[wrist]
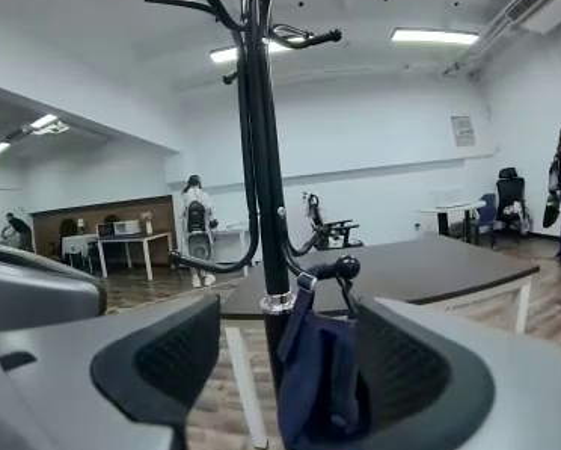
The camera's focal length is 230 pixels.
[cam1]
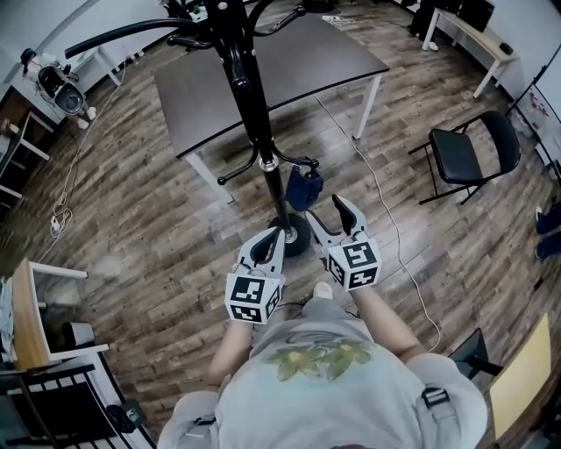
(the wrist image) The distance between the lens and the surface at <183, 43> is 8 ft.
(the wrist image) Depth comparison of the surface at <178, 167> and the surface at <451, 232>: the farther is the surface at <178, 167>.
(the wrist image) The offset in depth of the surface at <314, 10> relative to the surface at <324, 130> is -5 ft.
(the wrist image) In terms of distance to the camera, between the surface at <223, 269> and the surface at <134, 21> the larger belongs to the surface at <134, 21>.
